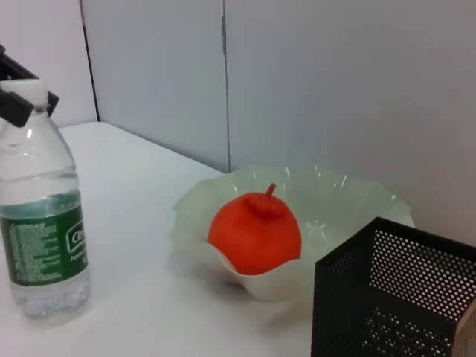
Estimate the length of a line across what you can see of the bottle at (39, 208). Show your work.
True size ≈ 18.0 cm
Opposite edges: (25, 80), (52, 314)
Apparent size = √((52 − 25)² + (314 − 80)²) = 236 px
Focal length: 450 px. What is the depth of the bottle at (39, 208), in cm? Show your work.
Distance = focal length × true size ÷ apparent size = 450 × 18.0 ÷ 236 = 34.3 cm
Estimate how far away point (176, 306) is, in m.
0.38
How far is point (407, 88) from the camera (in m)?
0.42
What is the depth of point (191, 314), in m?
0.36
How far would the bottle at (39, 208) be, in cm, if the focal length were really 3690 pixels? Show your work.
Distance = focal length × true size ÷ apparent size = 3690 × 18.0 ÷ 236 = 281.4 cm
